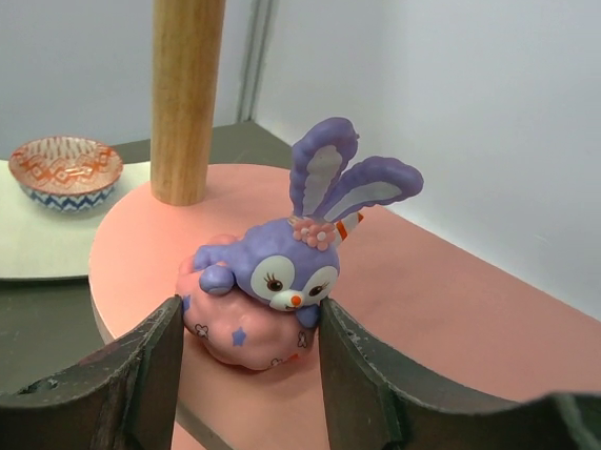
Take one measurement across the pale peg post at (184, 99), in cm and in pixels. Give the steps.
Physical size ≈ 2.8 cm
Endpoints: (151, 98), (213, 101)
Size in the image = sqrt((213 - 151)^2 + (101 - 98)^2) = 62 px
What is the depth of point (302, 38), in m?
0.706
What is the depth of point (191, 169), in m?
0.206
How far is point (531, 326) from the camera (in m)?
0.197
